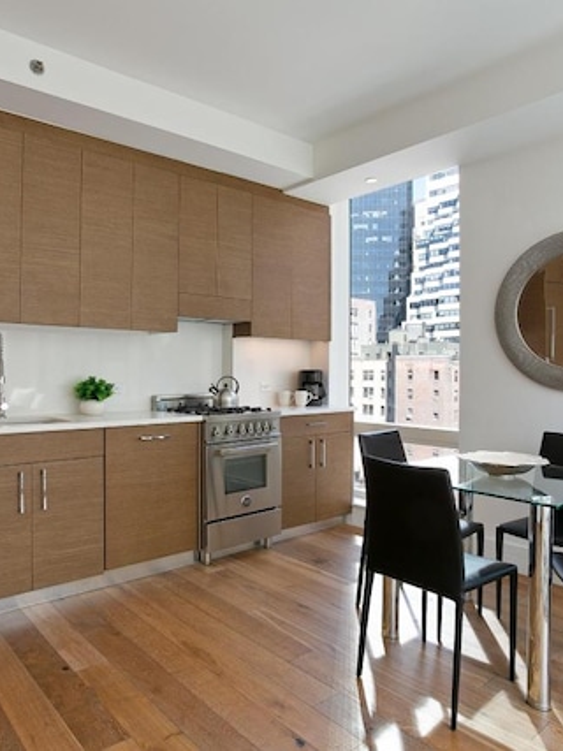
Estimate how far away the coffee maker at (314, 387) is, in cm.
491.4
